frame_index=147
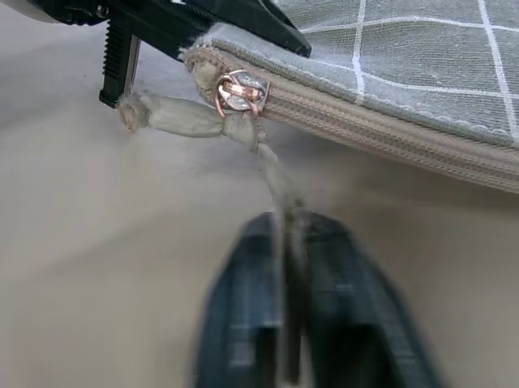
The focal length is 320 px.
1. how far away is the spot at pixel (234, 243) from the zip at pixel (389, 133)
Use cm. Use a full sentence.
The distance from the zip at pixel (389, 133) to the spot at pixel (234, 243) is 6.1 cm.
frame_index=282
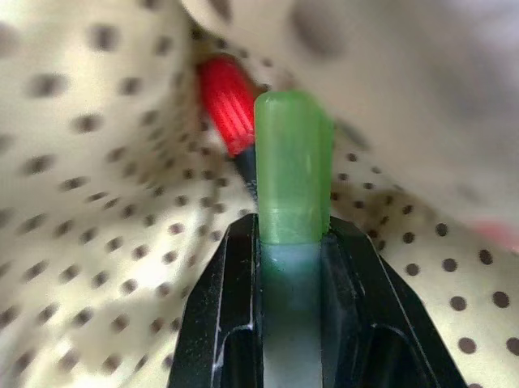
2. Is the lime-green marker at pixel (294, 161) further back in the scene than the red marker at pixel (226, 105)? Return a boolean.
false
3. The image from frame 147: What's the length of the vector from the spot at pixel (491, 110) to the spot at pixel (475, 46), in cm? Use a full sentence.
A straight line from the spot at pixel (491, 110) to the spot at pixel (475, 46) would be 3.1 cm long.
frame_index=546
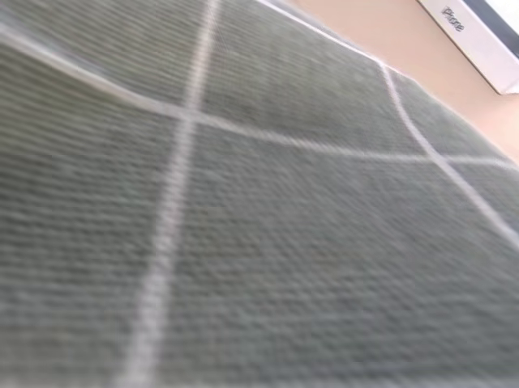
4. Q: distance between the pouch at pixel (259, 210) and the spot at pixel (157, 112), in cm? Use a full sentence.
The straight-line distance between the pouch at pixel (259, 210) and the spot at pixel (157, 112) is 3.9 cm.
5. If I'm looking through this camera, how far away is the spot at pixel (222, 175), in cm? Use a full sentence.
The spot at pixel (222, 175) appears at a camera distance of 9.0 cm.
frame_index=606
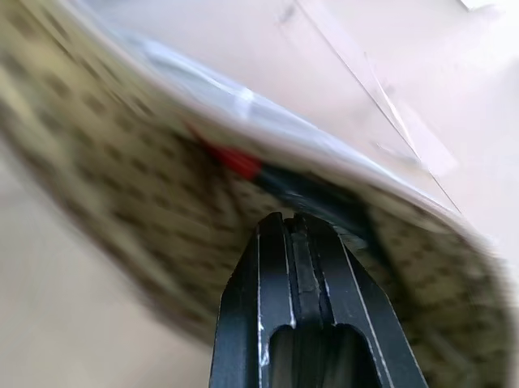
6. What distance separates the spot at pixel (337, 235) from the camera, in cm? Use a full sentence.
The distance from the camera to the spot at pixel (337, 235) is 7.5 cm.
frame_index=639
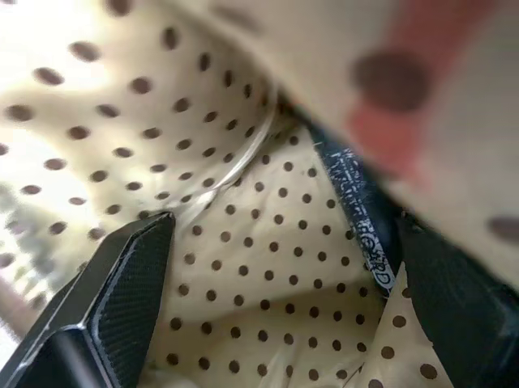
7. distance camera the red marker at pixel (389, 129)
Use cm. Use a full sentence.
The scene depth at the red marker at pixel (389, 129) is 6.2 cm.
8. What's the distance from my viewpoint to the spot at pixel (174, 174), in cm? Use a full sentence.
In camera coordinates, the spot at pixel (174, 174) has a depth of 9.4 cm.
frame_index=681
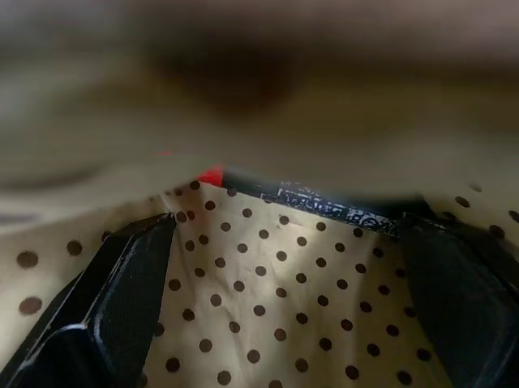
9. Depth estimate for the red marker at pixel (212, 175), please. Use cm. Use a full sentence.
In this image, the depth of the red marker at pixel (212, 175) is roughly 10.8 cm.
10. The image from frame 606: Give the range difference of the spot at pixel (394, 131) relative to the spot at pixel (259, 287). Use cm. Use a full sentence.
How much farther the spot at pixel (394, 131) is than the spot at pixel (259, 287) from the camera: 16.2 cm.
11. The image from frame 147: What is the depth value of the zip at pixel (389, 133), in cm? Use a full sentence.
The distance between the lens and the zip at pixel (389, 133) is 8.2 cm.
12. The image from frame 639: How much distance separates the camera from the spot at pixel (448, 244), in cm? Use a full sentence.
The camera sees the spot at pixel (448, 244) at a depth of 7.6 cm.
